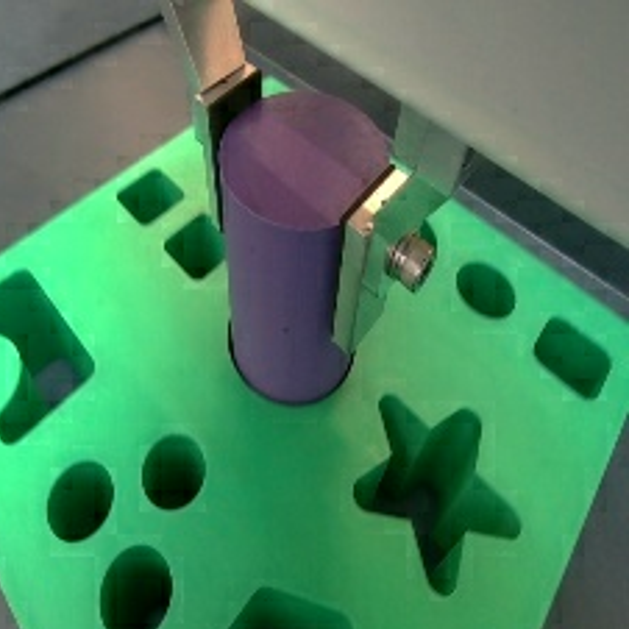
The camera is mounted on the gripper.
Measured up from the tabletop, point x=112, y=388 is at six centimetres.
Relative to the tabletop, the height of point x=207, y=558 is six centimetres.
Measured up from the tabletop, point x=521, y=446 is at six centimetres.
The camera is nineteen centimetres above the tabletop.
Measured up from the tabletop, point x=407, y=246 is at eleven centimetres.
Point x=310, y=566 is six centimetres above the tabletop.
